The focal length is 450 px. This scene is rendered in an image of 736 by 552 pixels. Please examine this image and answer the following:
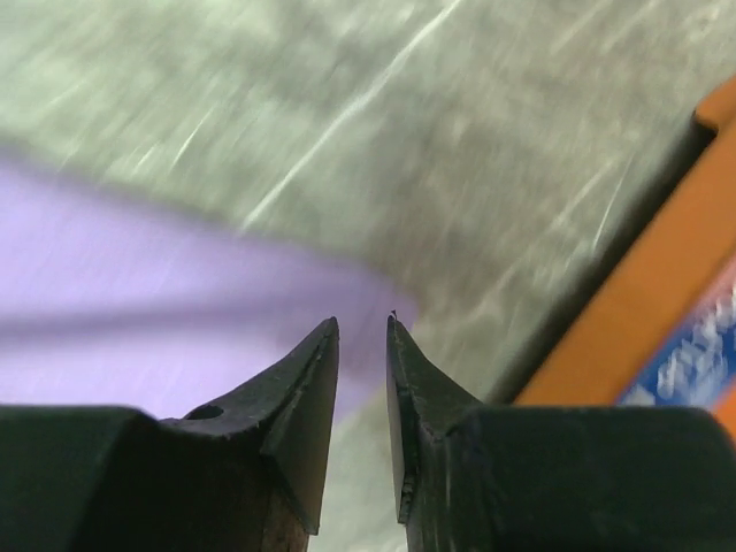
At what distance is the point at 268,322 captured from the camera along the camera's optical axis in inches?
7.22

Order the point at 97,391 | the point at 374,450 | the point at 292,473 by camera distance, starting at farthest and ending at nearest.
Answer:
the point at 374,450, the point at 97,391, the point at 292,473

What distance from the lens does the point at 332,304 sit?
0.19 metres

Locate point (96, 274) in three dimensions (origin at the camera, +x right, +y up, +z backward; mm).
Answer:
(-93, 0, -148)

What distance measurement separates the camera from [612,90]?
0.639 ft

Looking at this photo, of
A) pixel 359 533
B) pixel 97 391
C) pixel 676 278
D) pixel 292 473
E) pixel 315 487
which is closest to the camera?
pixel 292 473

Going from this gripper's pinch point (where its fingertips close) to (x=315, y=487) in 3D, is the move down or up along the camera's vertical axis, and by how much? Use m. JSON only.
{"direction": "down", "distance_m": 0.036}

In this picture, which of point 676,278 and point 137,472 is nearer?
point 137,472

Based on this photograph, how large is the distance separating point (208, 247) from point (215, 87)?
0.05 m

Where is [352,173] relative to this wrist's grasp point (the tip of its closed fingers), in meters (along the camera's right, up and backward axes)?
(-0.004, 0.056, -0.018)

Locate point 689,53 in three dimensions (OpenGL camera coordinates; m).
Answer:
(0.141, 0.099, -0.202)

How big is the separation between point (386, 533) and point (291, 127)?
0.870 ft

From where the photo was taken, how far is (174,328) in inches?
6.63

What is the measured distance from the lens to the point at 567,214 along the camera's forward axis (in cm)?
22.0

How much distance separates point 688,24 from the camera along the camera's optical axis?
19.4 cm

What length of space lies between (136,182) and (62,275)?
0.129ft

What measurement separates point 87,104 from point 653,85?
224mm

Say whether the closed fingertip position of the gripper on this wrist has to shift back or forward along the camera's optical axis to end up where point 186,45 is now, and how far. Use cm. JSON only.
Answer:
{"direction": "back", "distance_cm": 2.1}

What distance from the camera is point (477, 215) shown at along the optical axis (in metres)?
0.20

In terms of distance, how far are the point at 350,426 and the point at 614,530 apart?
21.5 cm

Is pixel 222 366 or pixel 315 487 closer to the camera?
pixel 315 487

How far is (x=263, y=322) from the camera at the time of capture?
18.2cm

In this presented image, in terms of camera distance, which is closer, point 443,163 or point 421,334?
point 443,163

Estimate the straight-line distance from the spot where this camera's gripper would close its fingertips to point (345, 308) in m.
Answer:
0.05

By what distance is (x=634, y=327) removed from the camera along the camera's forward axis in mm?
199

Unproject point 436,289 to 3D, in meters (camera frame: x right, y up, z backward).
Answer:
(0.027, -0.007, -0.210)

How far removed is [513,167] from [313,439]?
141 mm
